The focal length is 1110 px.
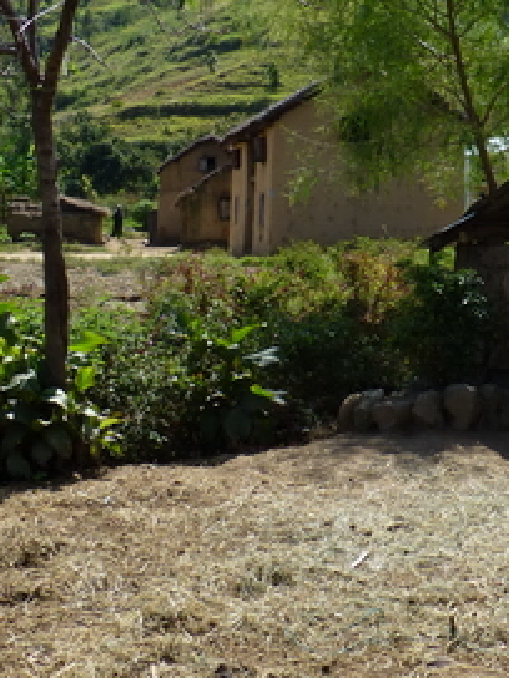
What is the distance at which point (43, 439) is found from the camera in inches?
253

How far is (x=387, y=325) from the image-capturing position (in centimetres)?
904

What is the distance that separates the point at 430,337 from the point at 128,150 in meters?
42.6

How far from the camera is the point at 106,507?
19.4 ft

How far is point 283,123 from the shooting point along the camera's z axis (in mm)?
22418

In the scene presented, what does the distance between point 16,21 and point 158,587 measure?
2859mm

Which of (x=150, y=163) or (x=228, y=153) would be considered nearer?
(x=228, y=153)

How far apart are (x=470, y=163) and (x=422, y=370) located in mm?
5665

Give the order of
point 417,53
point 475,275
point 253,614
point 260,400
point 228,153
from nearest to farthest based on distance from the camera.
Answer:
1. point 253,614
2. point 260,400
3. point 475,275
4. point 417,53
5. point 228,153

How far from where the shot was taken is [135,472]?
6.63m

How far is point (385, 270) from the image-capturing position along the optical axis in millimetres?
9700

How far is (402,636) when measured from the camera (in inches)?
168

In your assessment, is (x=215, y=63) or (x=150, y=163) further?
(x=215, y=63)

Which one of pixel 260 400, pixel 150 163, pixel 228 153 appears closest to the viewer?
pixel 260 400

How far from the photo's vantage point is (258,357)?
24.9 feet

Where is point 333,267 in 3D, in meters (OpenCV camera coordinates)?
(0.77, -0.70, 10.80)

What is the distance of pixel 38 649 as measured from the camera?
4206mm

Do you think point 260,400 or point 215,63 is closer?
point 260,400

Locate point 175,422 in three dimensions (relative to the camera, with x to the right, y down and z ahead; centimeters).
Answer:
(-50, 53, 733)

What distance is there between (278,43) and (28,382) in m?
9.75

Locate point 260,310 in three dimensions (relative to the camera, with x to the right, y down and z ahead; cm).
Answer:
(6, -23, 891)

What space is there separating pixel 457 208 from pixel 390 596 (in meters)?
17.6

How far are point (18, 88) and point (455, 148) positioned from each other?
676cm
